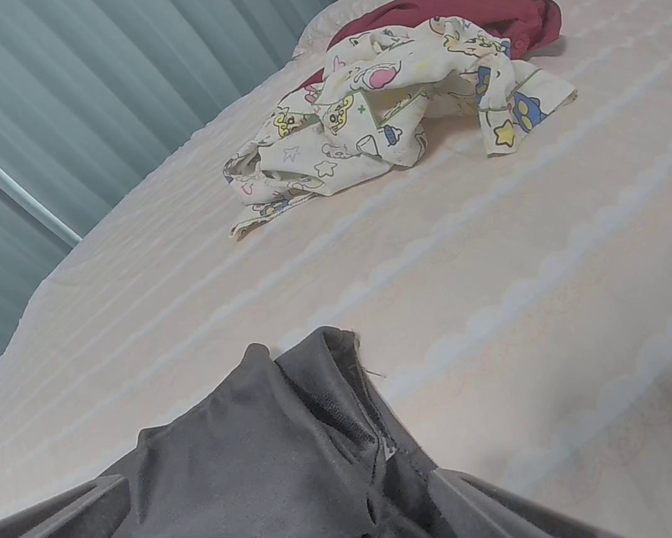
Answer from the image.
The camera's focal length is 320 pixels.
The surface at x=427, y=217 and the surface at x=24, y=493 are 595 mm apart.
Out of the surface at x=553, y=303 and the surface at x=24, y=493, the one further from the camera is the surface at x=24, y=493.
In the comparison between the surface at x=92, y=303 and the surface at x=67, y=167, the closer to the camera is the surface at x=92, y=303.
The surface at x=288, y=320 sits 253 mm from the camera.
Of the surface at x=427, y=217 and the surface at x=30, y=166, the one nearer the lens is the surface at x=427, y=217.
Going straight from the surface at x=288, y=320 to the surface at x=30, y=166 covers 1632 mm.
